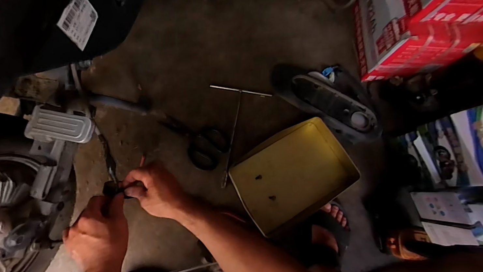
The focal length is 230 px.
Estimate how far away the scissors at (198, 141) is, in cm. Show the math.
Opposite edges: (167, 114), (212, 170)
Real size across the view ≈ 20.9 cm
Size in the image = √((212 - 167)² + (170 - 114)²) = 72 px
Distance = focal length × real size / size in the image = 230 × 20.9 / 72 = 66.8 cm
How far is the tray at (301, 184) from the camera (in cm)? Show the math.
Opposite edges: (243, 207), (340, 143)
Real size across the view ≈ 32.3 cm
Size in the image = √((340 - 243)² + (207 - 143)²) = 116 px
Distance = focal length × real size / size in the image = 230 × 32.3 / 116 = 64.0 cm
